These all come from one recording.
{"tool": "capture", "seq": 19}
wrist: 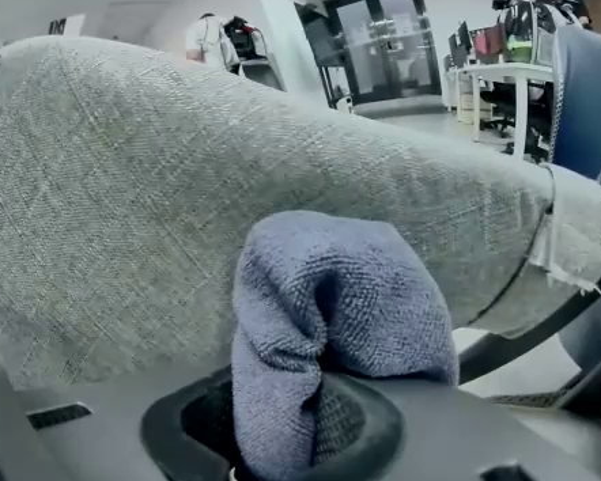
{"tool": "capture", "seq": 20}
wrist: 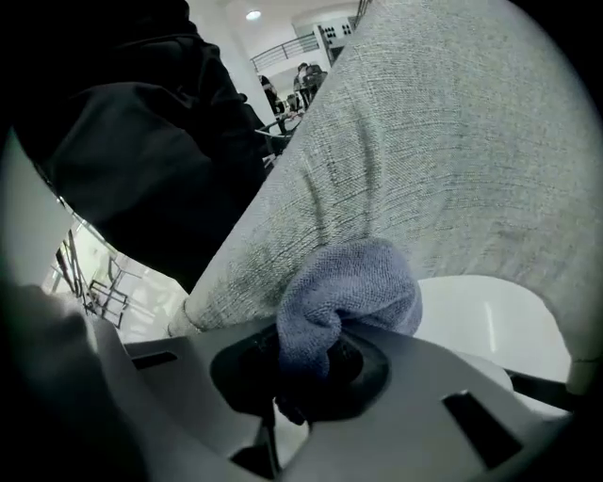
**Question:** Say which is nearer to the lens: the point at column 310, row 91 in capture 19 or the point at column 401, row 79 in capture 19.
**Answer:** the point at column 310, row 91 in capture 19

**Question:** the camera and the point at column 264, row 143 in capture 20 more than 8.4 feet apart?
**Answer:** no

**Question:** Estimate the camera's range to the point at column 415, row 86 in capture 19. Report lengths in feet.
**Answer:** 11.1 feet

